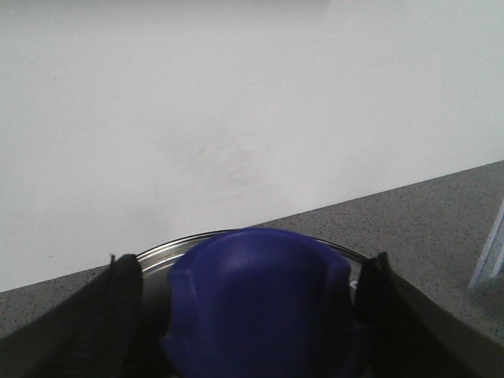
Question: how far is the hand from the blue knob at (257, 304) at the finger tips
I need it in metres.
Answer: 0.008

